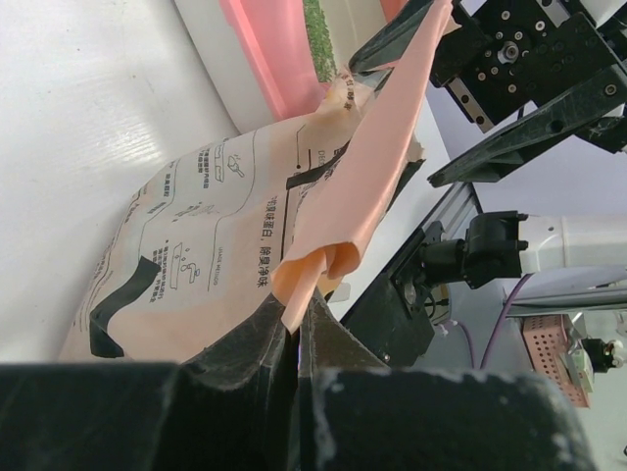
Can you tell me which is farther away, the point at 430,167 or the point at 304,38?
the point at 430,167
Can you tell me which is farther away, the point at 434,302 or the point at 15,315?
the point at 434,302
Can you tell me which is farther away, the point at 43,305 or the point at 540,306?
the point at 540,306
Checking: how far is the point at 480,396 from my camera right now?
about 1.2 inches
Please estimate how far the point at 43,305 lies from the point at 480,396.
about 11.7 inches
